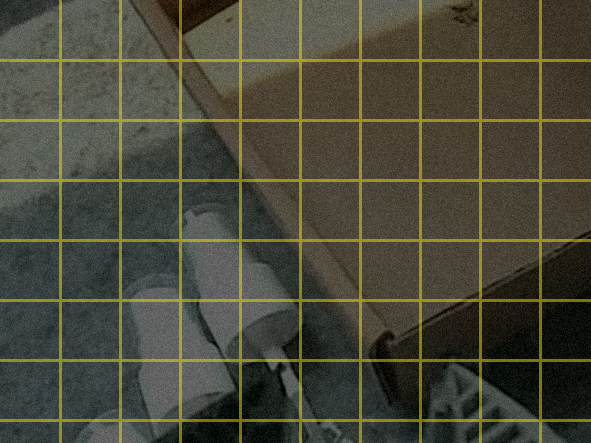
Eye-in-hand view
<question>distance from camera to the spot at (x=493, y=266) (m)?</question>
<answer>0.229</answer>
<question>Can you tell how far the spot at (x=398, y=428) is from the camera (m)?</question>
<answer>0.219</answer>
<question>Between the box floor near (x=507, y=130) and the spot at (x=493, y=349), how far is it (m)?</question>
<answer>0.063</answer>
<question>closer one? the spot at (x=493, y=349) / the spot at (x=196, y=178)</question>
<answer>spot at (x=493, y=349)</answer>
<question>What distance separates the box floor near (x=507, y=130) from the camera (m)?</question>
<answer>0.247</answer>
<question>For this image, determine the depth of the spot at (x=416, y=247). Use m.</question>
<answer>0.237</answer>
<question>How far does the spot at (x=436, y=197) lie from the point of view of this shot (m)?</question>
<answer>0.242</answer>
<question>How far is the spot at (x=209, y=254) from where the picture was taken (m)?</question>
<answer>0.233</answer>
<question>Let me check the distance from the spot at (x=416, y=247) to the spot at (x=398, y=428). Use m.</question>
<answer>0.049</answer>
